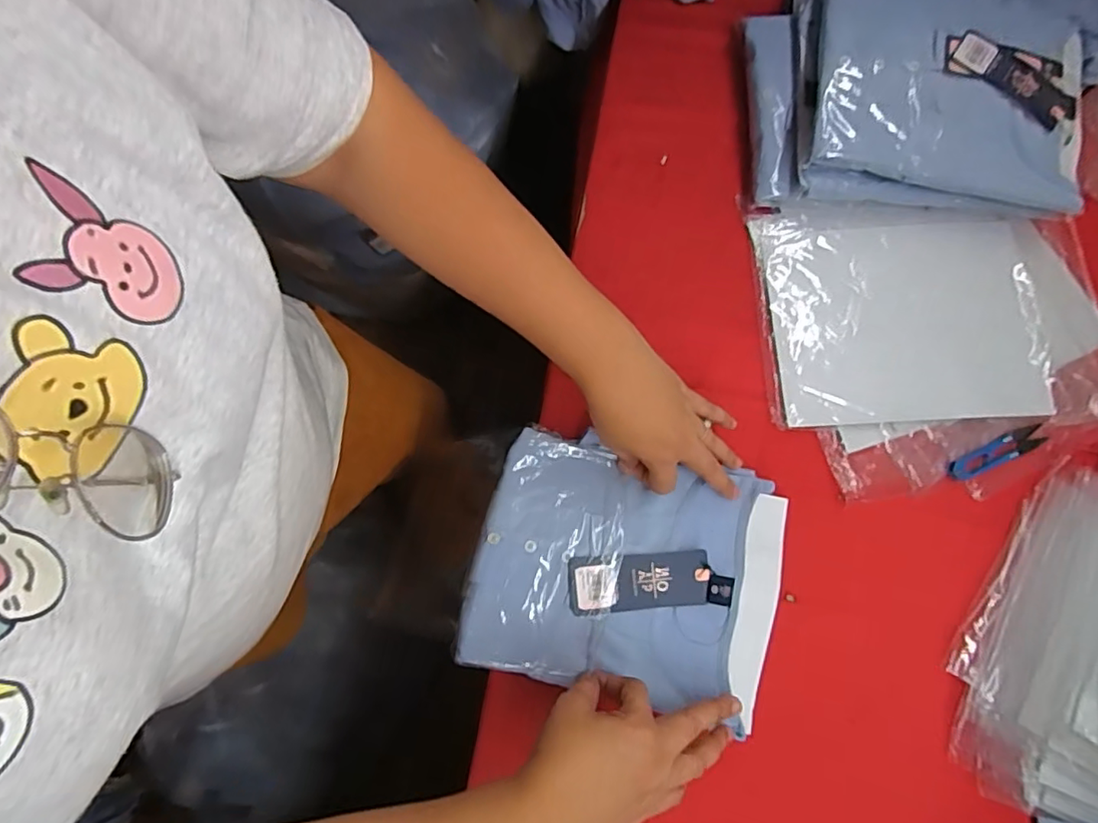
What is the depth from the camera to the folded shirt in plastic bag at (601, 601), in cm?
49.8
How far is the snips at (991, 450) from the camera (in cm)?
53.0
